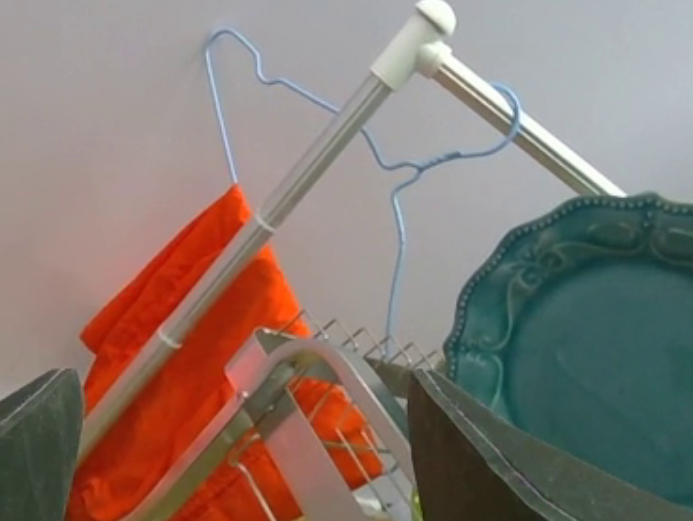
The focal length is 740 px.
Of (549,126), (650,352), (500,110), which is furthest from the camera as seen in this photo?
(549,126)

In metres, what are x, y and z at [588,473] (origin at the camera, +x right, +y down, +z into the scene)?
(0.030, 0.027, 0.094)

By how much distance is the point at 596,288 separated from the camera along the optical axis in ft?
1.414

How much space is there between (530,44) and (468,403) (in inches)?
28.09

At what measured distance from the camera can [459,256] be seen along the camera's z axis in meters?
0.917

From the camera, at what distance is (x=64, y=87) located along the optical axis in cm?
60.4

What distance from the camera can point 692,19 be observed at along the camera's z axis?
842mm

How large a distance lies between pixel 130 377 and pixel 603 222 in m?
0.378

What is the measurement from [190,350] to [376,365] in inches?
6.87

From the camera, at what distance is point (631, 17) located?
0.808 meters

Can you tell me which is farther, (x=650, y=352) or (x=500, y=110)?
(x=500, y=110)

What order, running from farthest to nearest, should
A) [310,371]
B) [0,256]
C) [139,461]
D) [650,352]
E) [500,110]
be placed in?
[0,256]
[139,461]
[500,110]
[650,352]
[310,371]

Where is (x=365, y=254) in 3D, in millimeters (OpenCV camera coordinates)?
(20, -6, 851)

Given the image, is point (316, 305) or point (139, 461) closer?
point (139, 461)

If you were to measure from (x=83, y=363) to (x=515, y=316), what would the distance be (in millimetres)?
514

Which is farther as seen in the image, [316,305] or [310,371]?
[316,305]

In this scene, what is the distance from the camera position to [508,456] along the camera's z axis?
0.098 meters

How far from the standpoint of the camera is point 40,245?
67.6cm

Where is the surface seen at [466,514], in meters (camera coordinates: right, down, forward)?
(0.017, 0.037, 0.108)

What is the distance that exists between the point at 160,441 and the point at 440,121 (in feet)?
1.407

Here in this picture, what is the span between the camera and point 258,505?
0.577m

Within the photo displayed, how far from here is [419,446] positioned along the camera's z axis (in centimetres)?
14.2

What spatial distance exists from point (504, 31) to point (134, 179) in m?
0.390
